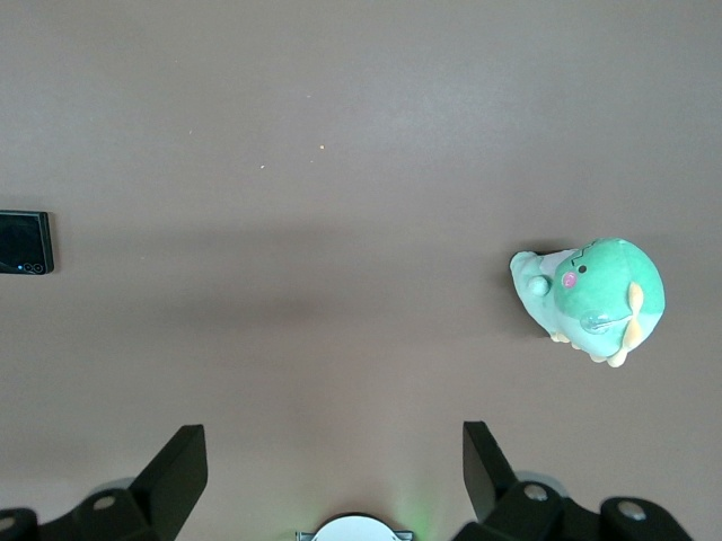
### I wonder if the point at x=601, y=205 is further away from the camera than the point at x=429, y=516.
No.

### the depth at the point at x=140, y=77? Answer in inches.
About 20.9 inches.

### What is the direct line distance between the point at x=577, y=26 and the point at x=601, y=205? Answer in inches.
About 8.7 inches.

### Judging from the image, how far is the point at x=140, y=77 from the point at x=18, y=258? Answer in inches.
About 11.4 inches.

